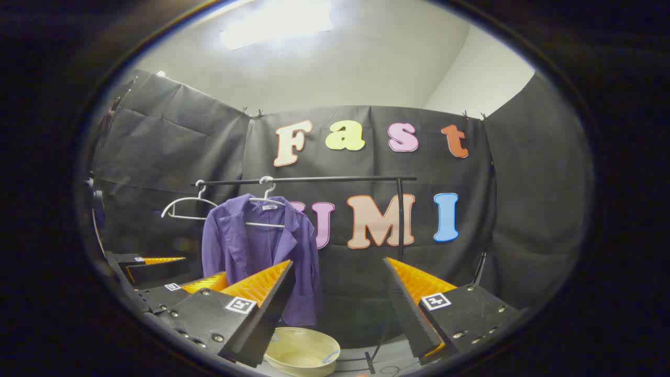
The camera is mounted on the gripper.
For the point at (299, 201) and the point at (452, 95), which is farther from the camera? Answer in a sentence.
Of the point at (299, 201) and the point at (452, 95), the one with the larger depth is the point at (452, 95).
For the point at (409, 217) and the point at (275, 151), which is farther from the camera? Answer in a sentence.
Of the point at (409, 217) and the point at (275, 151), the one with the larger depth is the point at (275, 151).
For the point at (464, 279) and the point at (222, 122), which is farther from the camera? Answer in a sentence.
Of the point at (464, 279) and the point at (222, 122), the one with the larger depth is the point at (222, 122).
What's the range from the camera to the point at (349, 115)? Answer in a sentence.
From the lens, the point at (349, 115) is about 1011 millimeters away.
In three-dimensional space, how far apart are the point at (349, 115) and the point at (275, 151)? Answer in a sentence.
The point at (349, 115) and the point at (275, 151) sit about 561 millimeters from each other.
